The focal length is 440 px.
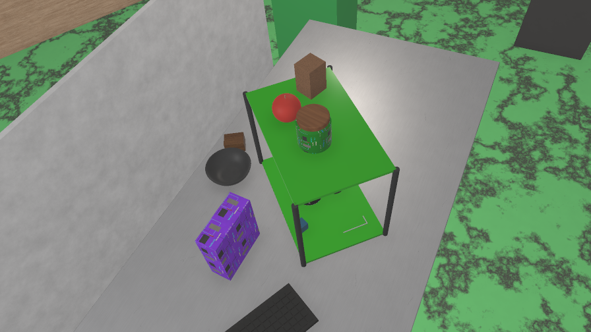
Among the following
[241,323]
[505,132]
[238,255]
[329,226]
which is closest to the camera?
[241,323]

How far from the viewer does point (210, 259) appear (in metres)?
1.166

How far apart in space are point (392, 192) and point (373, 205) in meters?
0.258

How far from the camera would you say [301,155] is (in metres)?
1.077

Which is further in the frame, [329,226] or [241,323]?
[329,226]

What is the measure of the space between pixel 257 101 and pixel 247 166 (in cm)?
30.8

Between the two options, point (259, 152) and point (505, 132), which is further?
point (505, 132)

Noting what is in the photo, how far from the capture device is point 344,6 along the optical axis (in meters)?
2.489

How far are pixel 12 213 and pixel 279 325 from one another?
2.543ft

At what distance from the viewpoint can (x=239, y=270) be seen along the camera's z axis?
1.252 metres

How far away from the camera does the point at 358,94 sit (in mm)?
1642

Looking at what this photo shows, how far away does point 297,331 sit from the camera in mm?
1121

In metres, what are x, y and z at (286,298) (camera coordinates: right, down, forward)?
(-0.024, 0.358, 1.174)

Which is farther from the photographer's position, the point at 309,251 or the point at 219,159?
the point at 219,159

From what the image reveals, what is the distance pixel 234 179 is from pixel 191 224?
0.669ft

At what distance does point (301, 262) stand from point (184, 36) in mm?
925

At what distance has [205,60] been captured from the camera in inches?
68.70

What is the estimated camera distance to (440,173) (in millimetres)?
1398

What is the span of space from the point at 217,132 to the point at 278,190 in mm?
716

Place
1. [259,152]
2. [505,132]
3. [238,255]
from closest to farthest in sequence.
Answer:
[238,255] → [259,152] → [505,132]

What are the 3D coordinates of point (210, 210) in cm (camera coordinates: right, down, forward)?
(-27.1, 14.1, 138.3)

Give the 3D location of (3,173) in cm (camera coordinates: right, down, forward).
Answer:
(-74.4, 1.9, 111.1)

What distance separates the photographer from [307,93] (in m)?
1.187
